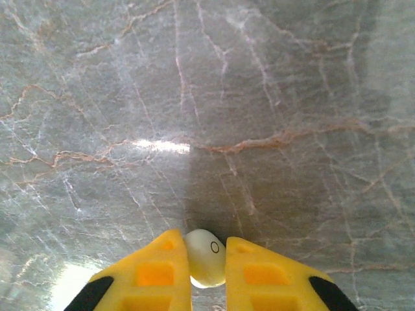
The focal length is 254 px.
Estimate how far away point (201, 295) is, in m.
0.12
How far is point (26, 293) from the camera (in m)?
0.19
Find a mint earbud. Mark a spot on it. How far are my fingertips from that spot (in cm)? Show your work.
Where the fingertips would meet: at (211, 248), depth ≈ 9.3 cm
Mint earbud: at (205, 264), depth ≈ 8.3 cm
Ahead = object depth - fingertip depth = 8.3 - 9.3 = -1.0 cm
Right of the fingertips ≈ -0.2 cm
Down from the fingertips ≈ 0.1 cm
Distance = √(ahead² + right² + down²) = √((-1.0)² + (-0.2)² + 0.1²) = 1.0 cm
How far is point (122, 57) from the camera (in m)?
0.07
